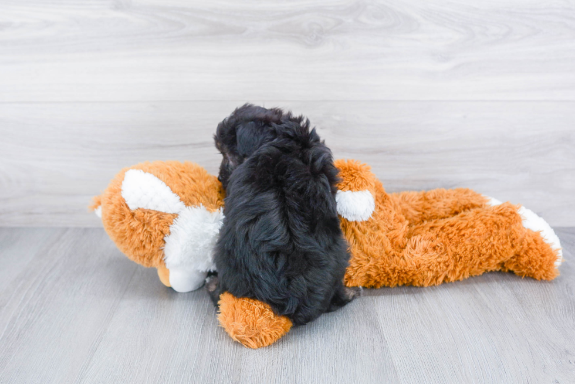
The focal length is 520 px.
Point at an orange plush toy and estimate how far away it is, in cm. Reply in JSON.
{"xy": [367, 230], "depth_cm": 68.5}
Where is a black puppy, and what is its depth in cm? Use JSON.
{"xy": [279, 217], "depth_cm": 57.5}
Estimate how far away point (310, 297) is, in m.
0.591
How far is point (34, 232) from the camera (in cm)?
86.3
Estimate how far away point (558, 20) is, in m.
0.756
